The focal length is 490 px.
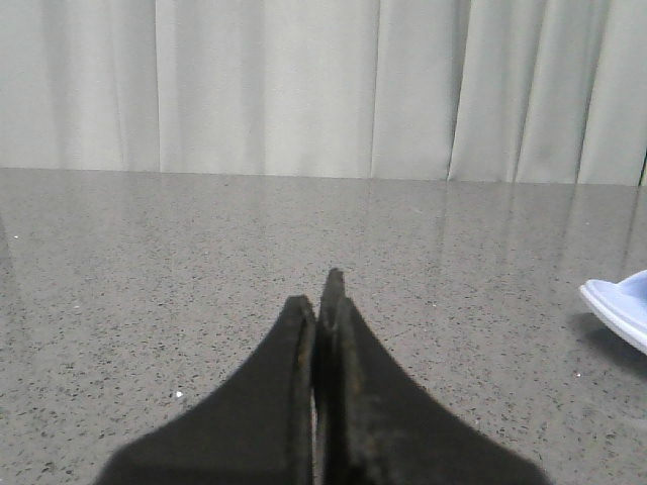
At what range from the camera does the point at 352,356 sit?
0.296 ft

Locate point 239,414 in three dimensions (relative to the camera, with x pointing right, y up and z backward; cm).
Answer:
(-1.2, -2.7, -6.8)

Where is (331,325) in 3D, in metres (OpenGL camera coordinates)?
(0.001, -0.023, -0.110)

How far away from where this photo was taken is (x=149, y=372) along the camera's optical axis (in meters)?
0.281

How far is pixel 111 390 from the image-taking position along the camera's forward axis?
265 mm

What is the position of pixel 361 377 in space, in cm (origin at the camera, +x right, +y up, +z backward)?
(0.6, -2.6, -8.3)

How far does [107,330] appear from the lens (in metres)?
0.321

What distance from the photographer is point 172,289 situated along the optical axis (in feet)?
1.248

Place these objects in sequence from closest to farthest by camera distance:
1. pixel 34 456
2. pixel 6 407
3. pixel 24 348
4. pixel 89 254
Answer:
pixel 34 456
pixel 6 407
pixel 24 348
pixel 89 254

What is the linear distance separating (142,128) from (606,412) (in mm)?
675

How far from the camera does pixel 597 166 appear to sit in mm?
752

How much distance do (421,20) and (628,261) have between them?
0.409 metres

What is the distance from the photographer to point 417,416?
71 mm

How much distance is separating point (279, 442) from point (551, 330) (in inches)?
12.68

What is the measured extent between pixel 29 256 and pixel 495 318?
15.31 inches

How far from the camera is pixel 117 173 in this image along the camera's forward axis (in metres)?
0.746

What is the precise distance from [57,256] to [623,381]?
43.6cm

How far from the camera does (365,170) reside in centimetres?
75.2

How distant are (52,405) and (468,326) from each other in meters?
0.252

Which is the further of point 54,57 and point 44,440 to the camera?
point 54,57

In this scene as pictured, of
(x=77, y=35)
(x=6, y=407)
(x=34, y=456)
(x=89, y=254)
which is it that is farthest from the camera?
(x=77, y=35)

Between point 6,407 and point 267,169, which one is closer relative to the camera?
point 6,407
